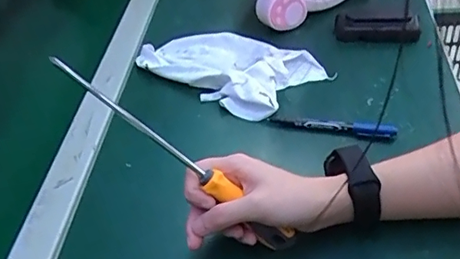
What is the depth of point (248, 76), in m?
0.63
